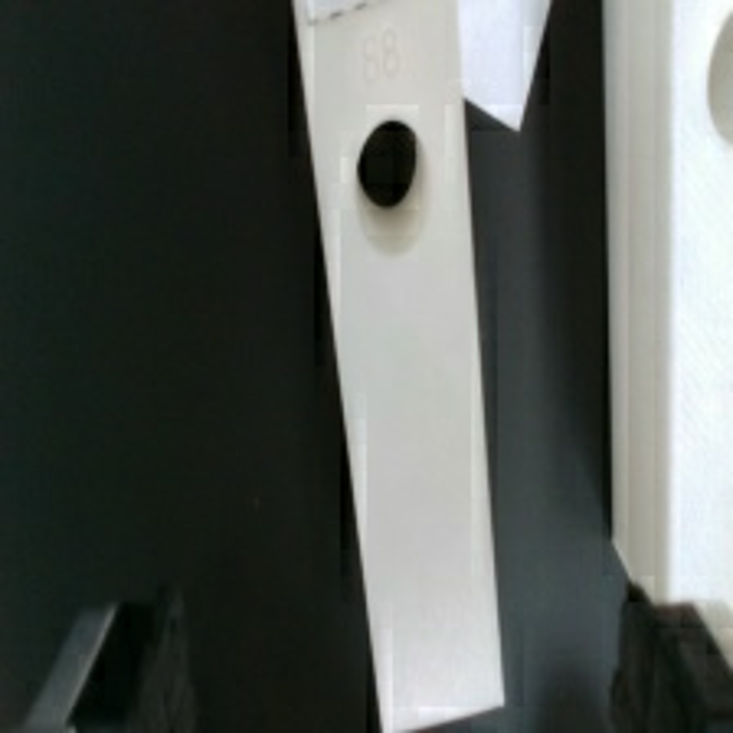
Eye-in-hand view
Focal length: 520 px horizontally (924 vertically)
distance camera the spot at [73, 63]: 128 millimetres
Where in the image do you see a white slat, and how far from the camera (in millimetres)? [410, 427], 114 millimetres
